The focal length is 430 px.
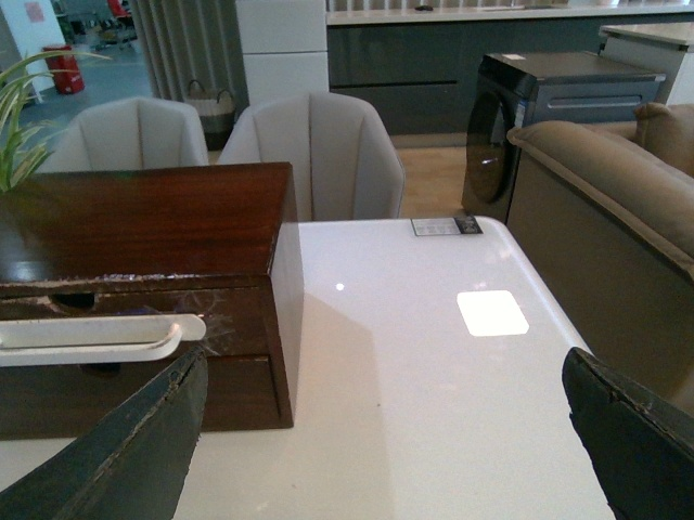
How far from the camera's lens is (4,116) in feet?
2.166

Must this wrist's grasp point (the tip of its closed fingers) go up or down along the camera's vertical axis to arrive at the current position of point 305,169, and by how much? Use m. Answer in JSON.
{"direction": "up", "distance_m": 0.275}

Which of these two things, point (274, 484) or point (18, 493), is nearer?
point (18, 493)

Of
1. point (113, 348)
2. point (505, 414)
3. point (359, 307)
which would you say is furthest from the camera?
point (359, 307)

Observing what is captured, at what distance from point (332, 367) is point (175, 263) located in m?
0.268

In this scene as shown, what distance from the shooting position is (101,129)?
3.598 ft

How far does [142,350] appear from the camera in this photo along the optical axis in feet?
1.158

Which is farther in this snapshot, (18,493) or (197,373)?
(197,373)

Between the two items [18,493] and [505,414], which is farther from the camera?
[505,414]

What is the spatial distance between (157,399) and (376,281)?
26.01 inches

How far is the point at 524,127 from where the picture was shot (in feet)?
5.586

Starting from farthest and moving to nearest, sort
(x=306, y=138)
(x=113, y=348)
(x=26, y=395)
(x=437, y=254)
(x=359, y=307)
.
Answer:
(x=306, y=138)
(x=437, y=254)
(x=359, y=307)
(x=26, y=395)
(x=113, y=348)

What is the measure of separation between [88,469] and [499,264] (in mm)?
775

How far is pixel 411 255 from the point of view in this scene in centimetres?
80.0

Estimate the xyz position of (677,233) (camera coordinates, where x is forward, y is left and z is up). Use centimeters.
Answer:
(96.3, -74.3, 7.2)

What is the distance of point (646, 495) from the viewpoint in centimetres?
7.6

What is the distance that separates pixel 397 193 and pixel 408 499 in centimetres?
74.2

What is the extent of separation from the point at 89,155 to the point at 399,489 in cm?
110.0

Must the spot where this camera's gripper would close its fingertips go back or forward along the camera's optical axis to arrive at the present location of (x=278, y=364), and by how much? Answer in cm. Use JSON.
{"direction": "forward", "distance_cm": 31.4}

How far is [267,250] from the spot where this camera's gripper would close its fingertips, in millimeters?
299

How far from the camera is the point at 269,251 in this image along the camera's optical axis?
38.4cm

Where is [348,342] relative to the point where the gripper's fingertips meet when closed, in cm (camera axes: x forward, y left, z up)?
(50.5, 0.6, -8.6)

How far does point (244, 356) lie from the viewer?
40.8cm

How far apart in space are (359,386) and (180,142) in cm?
84.6

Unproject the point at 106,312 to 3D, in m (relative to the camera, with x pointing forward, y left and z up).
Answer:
(0.372, 0.208, -0.041)

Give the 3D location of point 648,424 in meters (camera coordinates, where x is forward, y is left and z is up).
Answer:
(0.074, -0.052, -0.028)

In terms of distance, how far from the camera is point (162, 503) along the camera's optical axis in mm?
80
